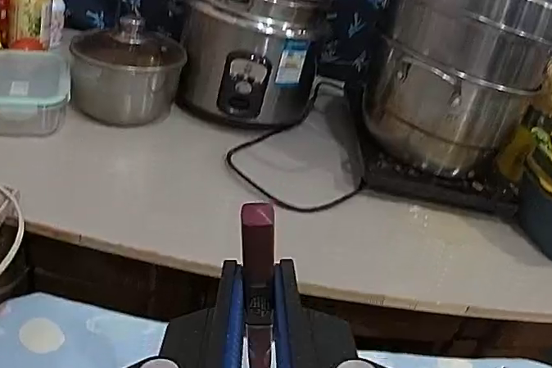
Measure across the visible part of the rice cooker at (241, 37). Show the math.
True size ~ 21.8 cm
Edges: (186, 22), (316, 58)
Size in the image = sqrt((316 - 186)**2 + (58 - 22)**2) = 135 px
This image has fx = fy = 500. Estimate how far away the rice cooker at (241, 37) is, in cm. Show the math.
Depth = focal length * true size / size in the image = 500 * 21.8 / 135 = 80.7 cm
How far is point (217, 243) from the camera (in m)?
0.587
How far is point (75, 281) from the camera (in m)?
0.692
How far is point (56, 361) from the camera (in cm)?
42.7
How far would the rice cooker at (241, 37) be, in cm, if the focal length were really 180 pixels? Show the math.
Depth = focal length * true size / size in the image = 180 * 21.8 / 135 = 29.1 cm
